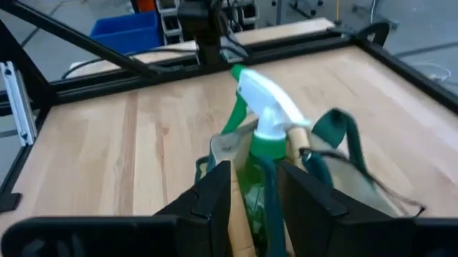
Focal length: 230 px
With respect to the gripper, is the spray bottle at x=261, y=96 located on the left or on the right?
Right
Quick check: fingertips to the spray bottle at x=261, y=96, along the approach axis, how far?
About 9.3 cm
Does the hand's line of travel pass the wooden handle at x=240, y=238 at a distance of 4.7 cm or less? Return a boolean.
False
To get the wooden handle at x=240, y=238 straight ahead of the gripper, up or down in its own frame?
Down
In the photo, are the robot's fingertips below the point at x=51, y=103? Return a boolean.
True
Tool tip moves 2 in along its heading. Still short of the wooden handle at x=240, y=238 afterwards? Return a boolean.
False
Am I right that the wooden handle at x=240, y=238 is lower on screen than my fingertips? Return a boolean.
True
